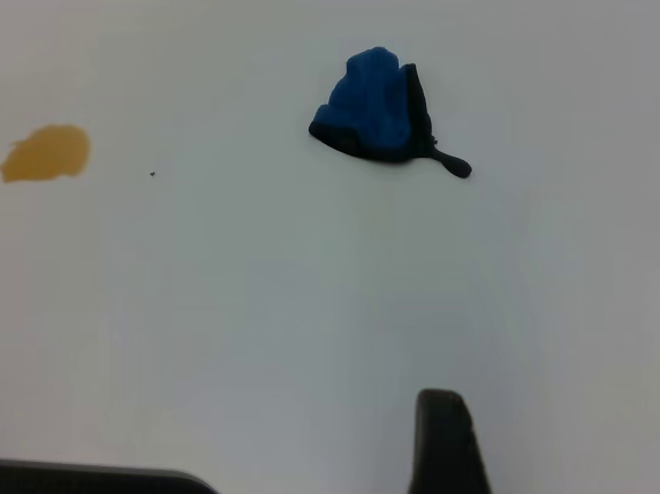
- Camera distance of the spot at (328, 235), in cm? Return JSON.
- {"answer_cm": 55.6}
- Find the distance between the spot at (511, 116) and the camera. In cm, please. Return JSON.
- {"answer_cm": 62.1}
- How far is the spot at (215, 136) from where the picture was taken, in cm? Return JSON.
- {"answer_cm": 61.5}
